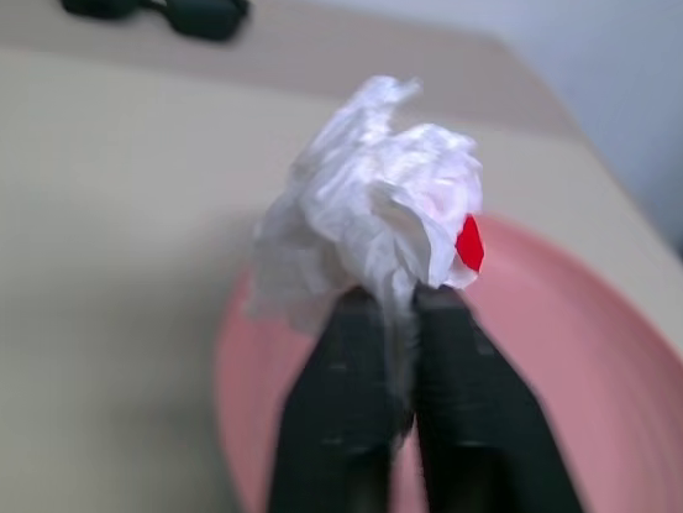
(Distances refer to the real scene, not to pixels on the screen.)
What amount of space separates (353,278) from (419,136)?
0.044 meters

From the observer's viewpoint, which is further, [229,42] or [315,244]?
[229,42]

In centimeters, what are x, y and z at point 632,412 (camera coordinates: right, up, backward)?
(11.5, -6.1, -19.0)

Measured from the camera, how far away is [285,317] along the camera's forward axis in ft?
0.362

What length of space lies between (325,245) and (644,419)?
162mm

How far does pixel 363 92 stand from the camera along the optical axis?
0.124 meters

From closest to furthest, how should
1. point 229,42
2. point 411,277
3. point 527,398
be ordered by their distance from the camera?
point 527,398, point 411,277, point 229,42

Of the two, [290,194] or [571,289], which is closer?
[290,194]

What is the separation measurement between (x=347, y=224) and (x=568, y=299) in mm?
165

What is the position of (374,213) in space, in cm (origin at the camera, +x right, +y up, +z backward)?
(0.7, 0.9, -9.7)

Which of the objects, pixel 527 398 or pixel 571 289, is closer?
pixel 527 398

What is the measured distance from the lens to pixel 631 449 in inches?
7.10

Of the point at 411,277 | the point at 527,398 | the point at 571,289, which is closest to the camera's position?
the point at 527,398

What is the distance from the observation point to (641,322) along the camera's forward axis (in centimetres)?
21.0

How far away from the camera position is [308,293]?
104mm

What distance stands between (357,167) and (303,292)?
0.029 m

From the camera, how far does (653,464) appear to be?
176 mm

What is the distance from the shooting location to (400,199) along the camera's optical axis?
94mm

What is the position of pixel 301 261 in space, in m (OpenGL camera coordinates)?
(-0.008, -0.001, -0.105)

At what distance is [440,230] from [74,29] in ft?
1.151

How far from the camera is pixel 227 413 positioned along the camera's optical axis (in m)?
0.132

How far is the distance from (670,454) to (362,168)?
0.541ft

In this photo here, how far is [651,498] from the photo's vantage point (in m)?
0.167
